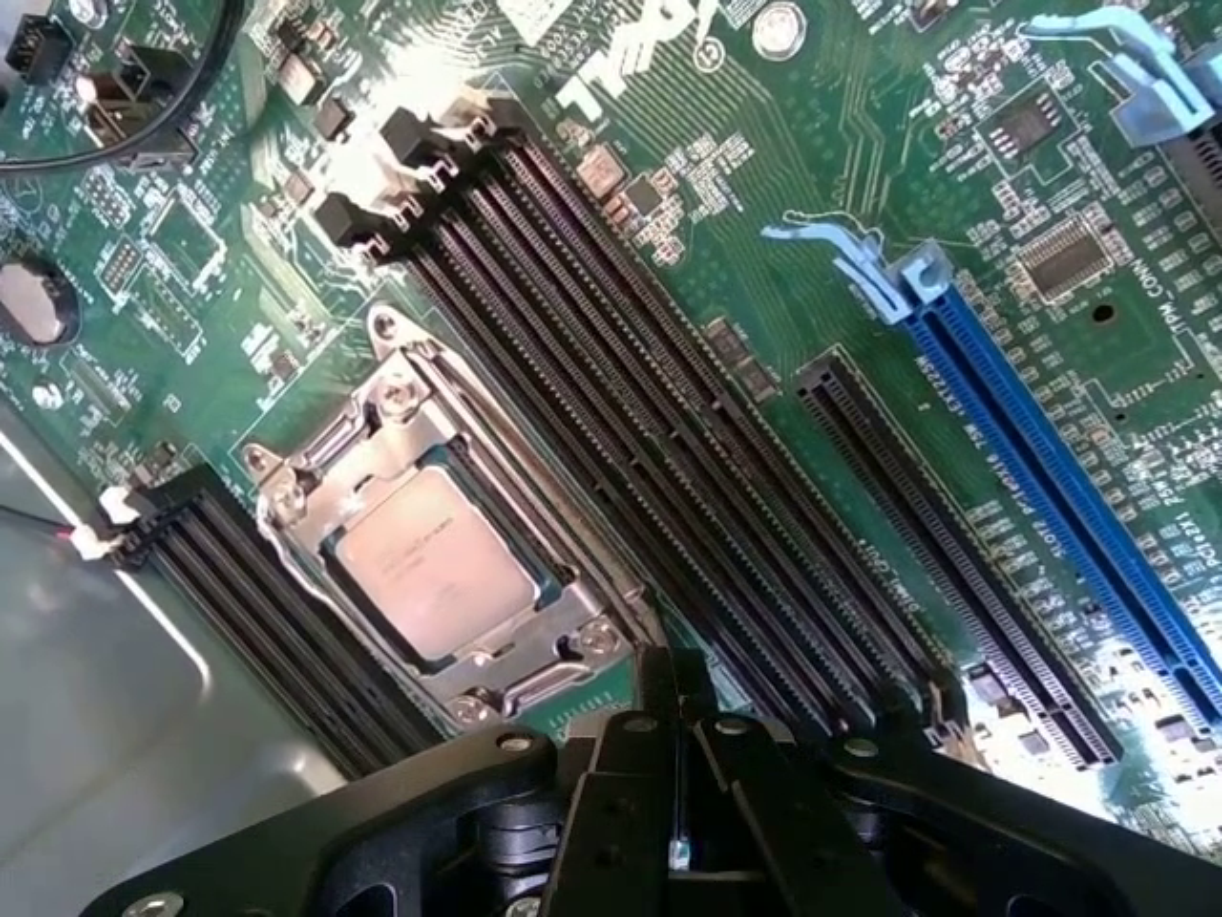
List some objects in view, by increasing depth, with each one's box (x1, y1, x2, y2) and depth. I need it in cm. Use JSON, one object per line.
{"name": "square black chip", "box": [989, 92, 1062, 159], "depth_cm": 11.1}
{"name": "blue PCIe slot", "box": [901, 287, 1222, 728], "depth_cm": 11.7}
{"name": "square black chip", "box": [622, 178, 663, 216], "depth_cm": 13.3}
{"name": "black PCIe slot", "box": [798, 357, 1123, 768], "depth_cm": 13.6}
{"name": "black cable", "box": [0, 0, 246, 181], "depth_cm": 13.7}
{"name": "black PCIe slot", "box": [468, 181, 894, 709], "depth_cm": 14.2}
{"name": "black PCIe slot", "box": [506, 147, 962, 716], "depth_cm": 14.5}
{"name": "black memory slot", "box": [439, 214, 855, 718], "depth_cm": 14.6}
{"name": "black PCIe slot", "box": [409, 256, 834, 736], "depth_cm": 15.9}
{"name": "silver CPU processor", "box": [242, 304, 659, 730], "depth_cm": 16.7}
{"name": "metal CPU socket", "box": [334, 466, 540, 661], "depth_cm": 17.2}
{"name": "green motherboard", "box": [0, 0, 1222, 858], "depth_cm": 17.6}
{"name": "black PCIe slot", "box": [124, 466, 441, 779], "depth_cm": 20.1}

